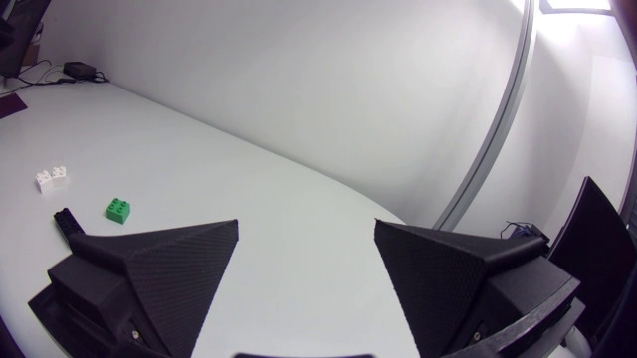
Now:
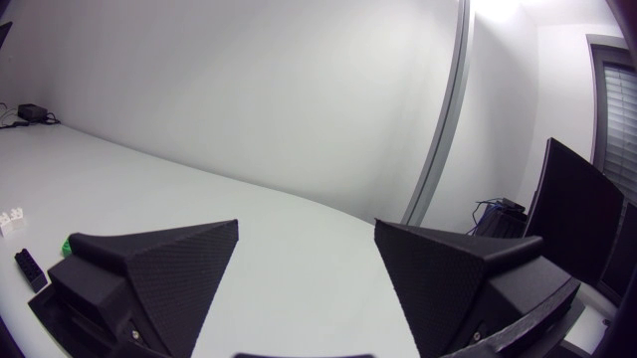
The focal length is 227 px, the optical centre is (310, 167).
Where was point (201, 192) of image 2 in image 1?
[248, 165]
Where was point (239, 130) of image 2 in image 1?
[292, 109]
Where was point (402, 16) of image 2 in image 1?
[466, 21]
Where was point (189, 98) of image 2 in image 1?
[246, 72]
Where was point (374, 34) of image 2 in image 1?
[437, 35]
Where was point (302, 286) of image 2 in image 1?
[330, 274]
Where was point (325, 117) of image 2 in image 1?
[379, 110]
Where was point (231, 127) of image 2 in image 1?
[285, 105]
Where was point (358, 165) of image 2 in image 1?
[403, 162]
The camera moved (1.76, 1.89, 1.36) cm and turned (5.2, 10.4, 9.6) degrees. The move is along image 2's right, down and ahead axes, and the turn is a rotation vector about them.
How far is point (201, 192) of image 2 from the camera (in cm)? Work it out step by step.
Match in image 1: (248, 165)
Lens distortion: too large to triangulate
Estimated depth ≈ 55.7 cm
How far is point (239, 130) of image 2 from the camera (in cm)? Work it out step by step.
Match in image 1: (292, 109)
Lens distortion: small
Without the rotation = (292, 109) rotated by (-5.2, -10.4, -9.6) degrees = (242, 136)
Disparity in y = 136 - 130 = 6 px, too small to triangulate
Estimated depth ≈ 73.5 cm
